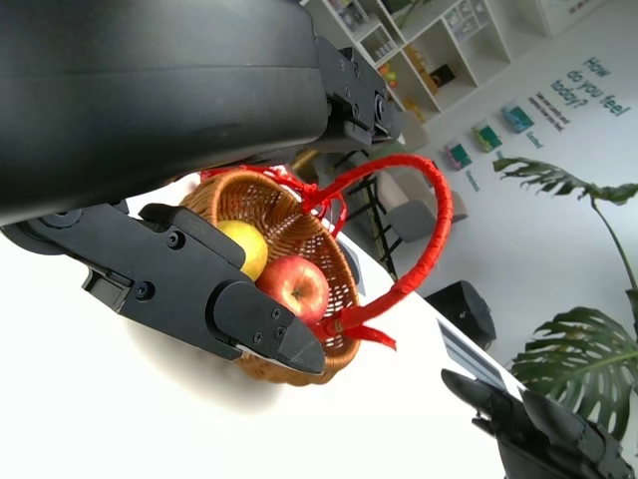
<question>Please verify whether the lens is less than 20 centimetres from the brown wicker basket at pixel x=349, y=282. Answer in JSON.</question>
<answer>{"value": false}</answer>
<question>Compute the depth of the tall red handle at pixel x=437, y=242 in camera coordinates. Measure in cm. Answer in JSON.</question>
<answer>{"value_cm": 22.1}</answer>
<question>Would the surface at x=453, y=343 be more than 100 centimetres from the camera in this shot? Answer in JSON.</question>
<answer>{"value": false}</answer>
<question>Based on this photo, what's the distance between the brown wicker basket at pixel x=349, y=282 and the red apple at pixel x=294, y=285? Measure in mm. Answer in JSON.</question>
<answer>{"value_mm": 77}</answer>
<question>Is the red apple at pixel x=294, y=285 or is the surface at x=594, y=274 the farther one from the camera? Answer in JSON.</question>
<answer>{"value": "surface at x=594, y=274"}</answer>
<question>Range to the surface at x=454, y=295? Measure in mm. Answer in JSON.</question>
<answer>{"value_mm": 2459}</answer>
